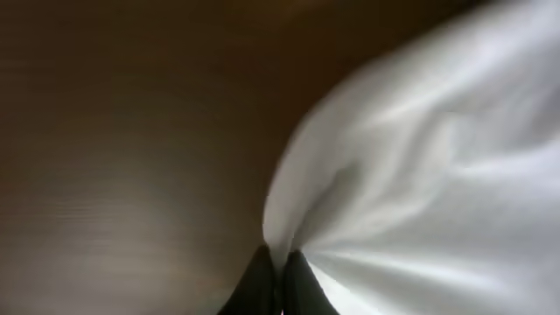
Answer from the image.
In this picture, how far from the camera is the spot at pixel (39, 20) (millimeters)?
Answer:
Estimated at 127 mm.
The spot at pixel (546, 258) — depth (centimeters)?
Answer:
About 11.3 cm from the camera.
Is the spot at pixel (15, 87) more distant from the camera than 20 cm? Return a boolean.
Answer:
False
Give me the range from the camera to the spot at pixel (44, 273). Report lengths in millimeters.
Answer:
Maybe 175 mm.
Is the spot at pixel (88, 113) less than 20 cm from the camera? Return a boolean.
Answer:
True
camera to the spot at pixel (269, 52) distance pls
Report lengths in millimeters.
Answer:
111 mm or so.
